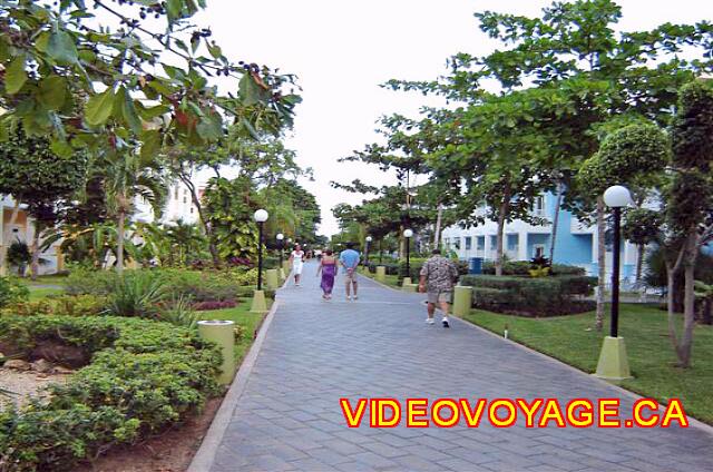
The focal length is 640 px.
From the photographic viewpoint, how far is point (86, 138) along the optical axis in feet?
12.0

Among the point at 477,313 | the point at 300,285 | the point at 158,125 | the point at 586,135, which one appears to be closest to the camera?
the point at 158,125

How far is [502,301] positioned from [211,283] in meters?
7.66

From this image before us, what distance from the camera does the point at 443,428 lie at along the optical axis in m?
5.64

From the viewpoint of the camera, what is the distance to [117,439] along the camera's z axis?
14.2ft

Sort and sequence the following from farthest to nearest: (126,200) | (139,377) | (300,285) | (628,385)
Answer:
1. (300,285)
2. (126,200)
3. (628,385)
4. (139,377)

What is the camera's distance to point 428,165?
10.4 m

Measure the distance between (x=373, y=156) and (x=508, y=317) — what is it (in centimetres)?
1607

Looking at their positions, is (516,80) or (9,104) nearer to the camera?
(9,104)

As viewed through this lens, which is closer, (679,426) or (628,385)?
(679,426)

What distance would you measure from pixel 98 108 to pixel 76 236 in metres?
21.4

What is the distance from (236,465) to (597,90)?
22.7ft

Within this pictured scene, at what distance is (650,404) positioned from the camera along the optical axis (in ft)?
21.4

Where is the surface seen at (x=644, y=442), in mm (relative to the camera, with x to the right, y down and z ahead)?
(2423, 1739, 5383)

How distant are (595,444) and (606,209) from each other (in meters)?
9.83

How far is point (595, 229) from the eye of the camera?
36.1m

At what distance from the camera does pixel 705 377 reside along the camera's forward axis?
789 cm

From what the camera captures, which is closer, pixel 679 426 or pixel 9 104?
pixel 9 104

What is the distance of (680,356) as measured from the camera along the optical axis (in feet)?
28.1

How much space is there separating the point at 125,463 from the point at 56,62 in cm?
291

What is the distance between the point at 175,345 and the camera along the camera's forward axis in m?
6.51

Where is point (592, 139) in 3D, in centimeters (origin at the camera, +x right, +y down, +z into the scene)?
(365, -149, 991)

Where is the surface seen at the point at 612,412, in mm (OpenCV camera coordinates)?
(2568, 1773, 6426)
